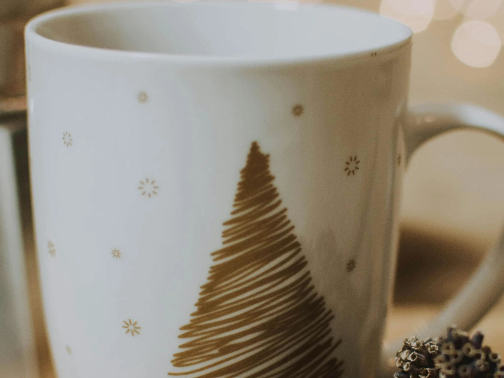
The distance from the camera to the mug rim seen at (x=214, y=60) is 23.3 centimeters.
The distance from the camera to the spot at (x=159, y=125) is 23.7 centimeters.
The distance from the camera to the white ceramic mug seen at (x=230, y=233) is 24.5 centimeters.
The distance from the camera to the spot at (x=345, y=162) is 25.2 centimeters.
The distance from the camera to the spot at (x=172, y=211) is 24.3 centimeters.
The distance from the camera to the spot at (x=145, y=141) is 23.9 centimeters.
